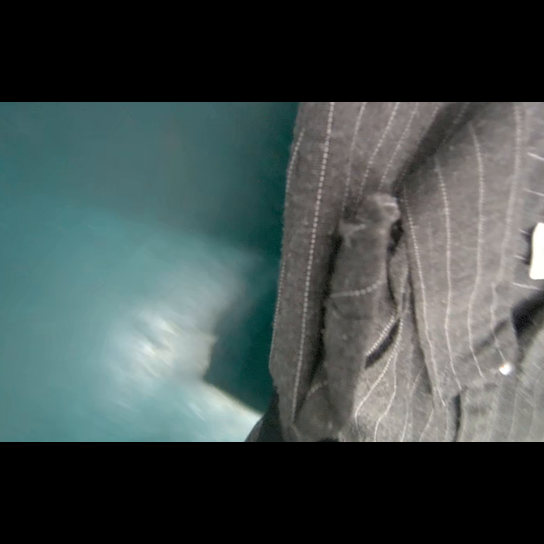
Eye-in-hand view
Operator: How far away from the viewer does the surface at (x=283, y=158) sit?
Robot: Estimated at 11.3 cm.
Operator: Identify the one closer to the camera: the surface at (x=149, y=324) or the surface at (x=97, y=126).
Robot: The surface at (x=97, y=126) is closer to the camera.
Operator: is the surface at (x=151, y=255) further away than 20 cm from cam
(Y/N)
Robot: N
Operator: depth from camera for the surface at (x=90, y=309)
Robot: The surface at (x=90, y=309) sits about 13.1 cm away.
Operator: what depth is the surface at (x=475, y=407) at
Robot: 15.1 cm from the camera.
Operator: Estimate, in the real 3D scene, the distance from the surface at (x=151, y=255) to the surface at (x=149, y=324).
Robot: It's about 3.2 cm.
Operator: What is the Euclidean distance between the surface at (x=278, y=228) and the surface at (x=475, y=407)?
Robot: roughly 15.0 cm
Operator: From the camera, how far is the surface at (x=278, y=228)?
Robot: Approximately 12.5 cm.
